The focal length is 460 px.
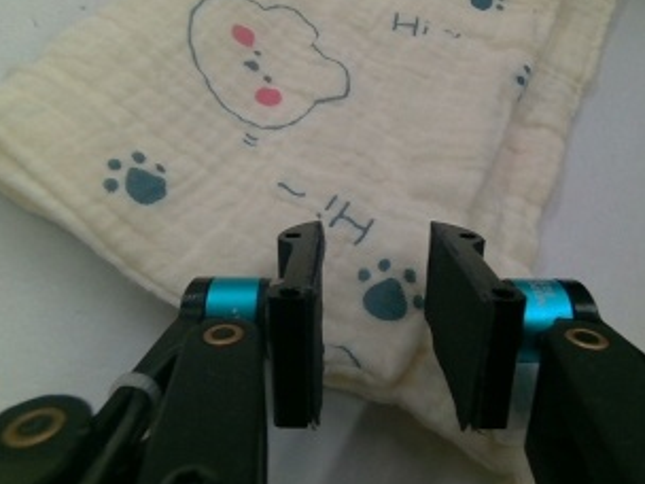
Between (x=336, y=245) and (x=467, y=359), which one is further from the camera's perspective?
(x=336, y=245)

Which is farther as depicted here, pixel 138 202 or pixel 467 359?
pixel 138 202

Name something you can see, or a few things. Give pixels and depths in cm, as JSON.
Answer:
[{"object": "cloth", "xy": [232, 134], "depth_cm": 12.9}]

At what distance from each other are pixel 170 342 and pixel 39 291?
5.9cm

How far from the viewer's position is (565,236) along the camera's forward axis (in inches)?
5.48

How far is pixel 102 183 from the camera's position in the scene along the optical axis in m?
0.10

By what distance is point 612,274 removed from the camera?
0.440 feet

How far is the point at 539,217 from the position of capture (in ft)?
0.46

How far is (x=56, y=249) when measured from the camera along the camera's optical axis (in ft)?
0.38

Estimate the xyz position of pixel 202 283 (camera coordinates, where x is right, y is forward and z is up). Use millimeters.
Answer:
(-21, 83, -7)

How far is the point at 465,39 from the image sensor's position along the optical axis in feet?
0.58

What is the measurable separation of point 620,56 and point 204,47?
172mm

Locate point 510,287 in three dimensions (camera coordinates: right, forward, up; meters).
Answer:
(0.030, 0.073, -0.007)

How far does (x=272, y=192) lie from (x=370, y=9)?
10.1cm

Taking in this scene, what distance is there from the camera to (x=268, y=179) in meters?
0.12

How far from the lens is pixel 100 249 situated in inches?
4.15

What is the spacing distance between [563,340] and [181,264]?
0.07 metres

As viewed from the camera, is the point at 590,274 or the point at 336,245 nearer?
the point at 336,245
